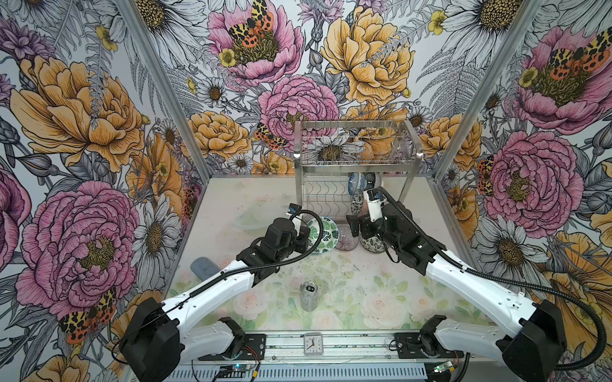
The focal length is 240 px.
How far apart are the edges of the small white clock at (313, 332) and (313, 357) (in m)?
0.07
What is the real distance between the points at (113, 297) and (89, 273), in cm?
11.6
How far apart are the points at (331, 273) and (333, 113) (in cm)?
64.6
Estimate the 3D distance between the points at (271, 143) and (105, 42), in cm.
61.6
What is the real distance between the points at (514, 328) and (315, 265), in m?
0.61
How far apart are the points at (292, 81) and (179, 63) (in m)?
0.40
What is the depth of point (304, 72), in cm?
88.3
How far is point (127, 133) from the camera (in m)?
0.73
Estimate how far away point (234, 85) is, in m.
0.91
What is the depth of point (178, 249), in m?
1.01
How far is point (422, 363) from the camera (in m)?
0.74
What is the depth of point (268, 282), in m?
0.88
